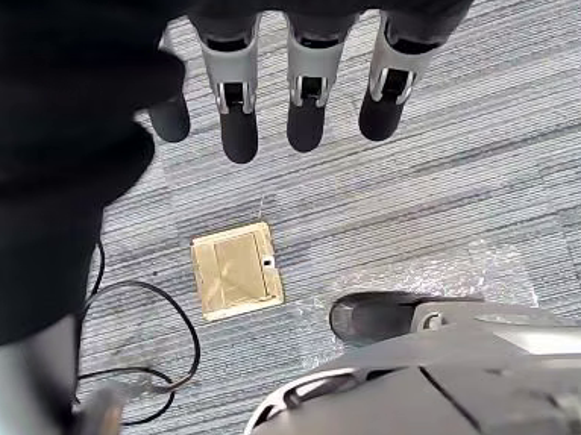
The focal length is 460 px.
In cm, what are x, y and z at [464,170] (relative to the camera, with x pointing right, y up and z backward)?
(22.5, 6.1, -58.2)

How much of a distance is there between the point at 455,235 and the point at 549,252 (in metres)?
0.114

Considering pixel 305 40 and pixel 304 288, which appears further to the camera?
pixel 304 288

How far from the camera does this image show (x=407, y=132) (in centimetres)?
59.7

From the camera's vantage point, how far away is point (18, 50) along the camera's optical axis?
46 millimetres

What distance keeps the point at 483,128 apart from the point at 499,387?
549 mm

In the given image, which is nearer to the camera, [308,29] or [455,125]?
[308,29]

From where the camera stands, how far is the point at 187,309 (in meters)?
0.627

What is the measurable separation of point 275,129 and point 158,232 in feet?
0.712

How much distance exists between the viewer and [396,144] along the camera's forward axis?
1.962 feet

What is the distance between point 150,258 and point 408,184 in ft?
1.198

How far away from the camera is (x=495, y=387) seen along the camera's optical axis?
98mm

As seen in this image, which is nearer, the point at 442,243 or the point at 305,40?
the point at 305,40

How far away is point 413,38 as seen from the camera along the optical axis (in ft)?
0.372

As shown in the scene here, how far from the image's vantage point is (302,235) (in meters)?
0.607

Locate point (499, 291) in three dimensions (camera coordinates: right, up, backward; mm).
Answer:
(261, -92, -571)

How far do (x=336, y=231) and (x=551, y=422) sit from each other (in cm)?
52.7

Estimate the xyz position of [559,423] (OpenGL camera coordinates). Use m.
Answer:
(0.043, -0.033, -0.075)

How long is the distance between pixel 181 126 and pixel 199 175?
0.452 m

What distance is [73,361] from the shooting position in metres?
0.066

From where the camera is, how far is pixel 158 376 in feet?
2.060
